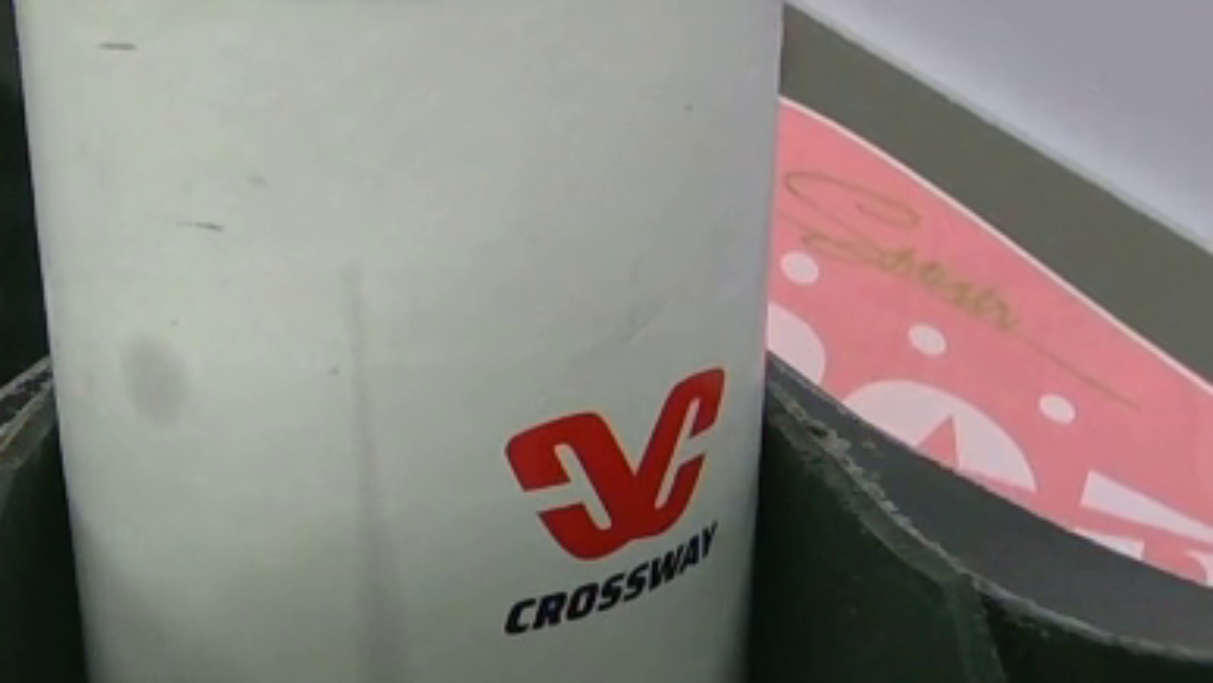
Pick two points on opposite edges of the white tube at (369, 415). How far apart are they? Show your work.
Actual size ≈ 5.5 cm
Opposite edges: (61, 415), (760, 415)
Size in pixels = 760 − 61 = 699 px
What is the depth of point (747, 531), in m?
0.104
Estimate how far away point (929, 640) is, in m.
0.075
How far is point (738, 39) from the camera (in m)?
0.088
